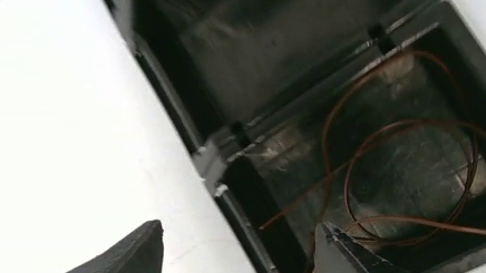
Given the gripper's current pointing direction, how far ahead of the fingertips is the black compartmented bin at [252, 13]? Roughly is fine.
Approximately 0.22 meters
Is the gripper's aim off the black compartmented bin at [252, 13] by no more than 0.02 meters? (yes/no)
No
